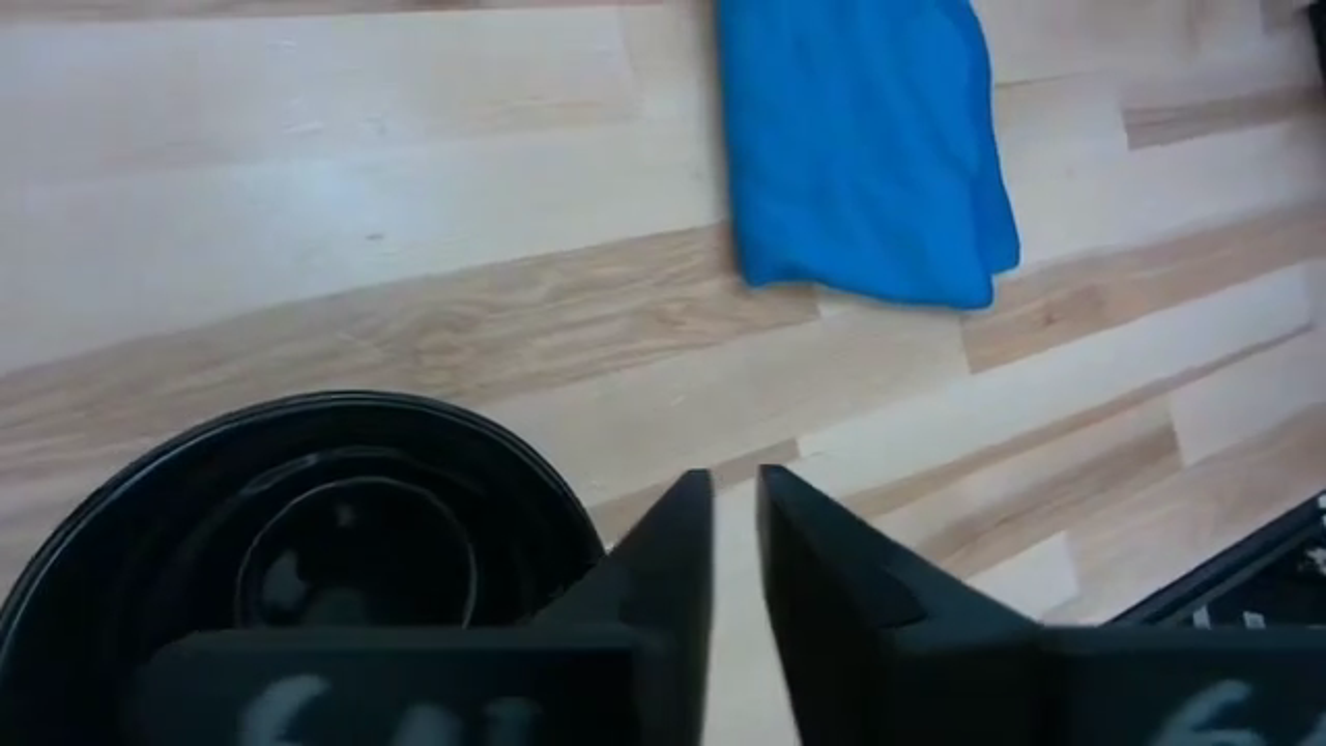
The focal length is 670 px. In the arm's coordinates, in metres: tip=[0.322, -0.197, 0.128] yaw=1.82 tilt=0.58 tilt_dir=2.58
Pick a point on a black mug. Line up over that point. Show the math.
Black mug: pixel (291, 550)
Spot straight below the gripper: (530, 448)
Offset right in the image ~ -0.073 m
Offset up in the image ~ -0.027 m
Image right, in the arm's axes = (cos(yaw), sin(yaw)) = (cos(1.82), sin(1.82)) = (-0.247, 0.969)
Image up, in the arm's axes = (-sin(yaw), cos(yaw)) = (-0.969, -0.247)
Move = offset right * image right + offset up * image up = -0.073 * (-0.247, 0.969) + (-0.027) * (-0.969, -0.247) = (0.044, -0.064) m
Target = tip + move = (0.322, -0.197) + (0.044, -0.064) = (0.366, -0.261) m
Length of the move = sqrt(0.044**2 + (-0.064)**2) = 0.078 m
Lined up already (within 0.02 m)? 0.078 >= 0.02, so no
